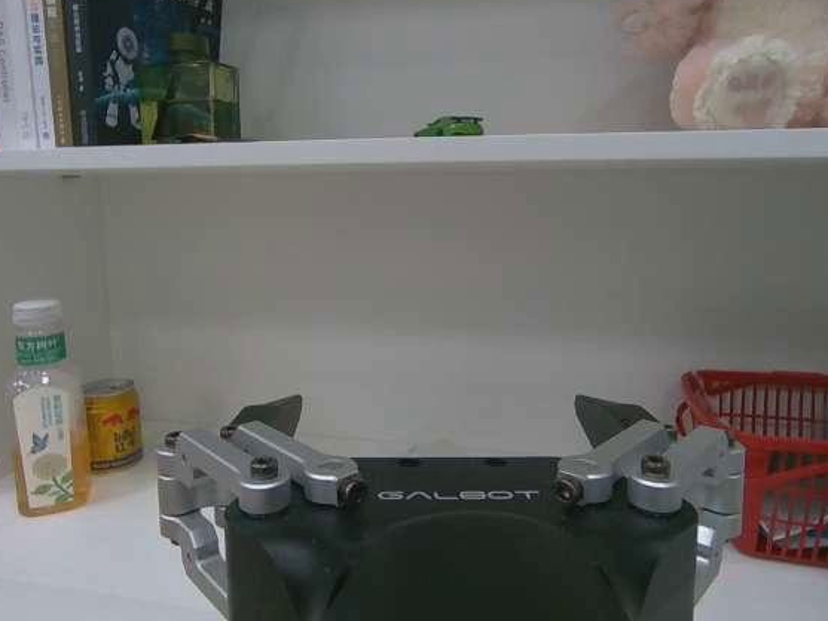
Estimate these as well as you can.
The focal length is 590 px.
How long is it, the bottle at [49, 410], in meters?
0.206 m
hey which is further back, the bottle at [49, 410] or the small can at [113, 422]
The small can
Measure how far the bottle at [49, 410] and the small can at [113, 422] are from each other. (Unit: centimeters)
9.3 cm
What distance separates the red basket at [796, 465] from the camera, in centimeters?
44.9 cm
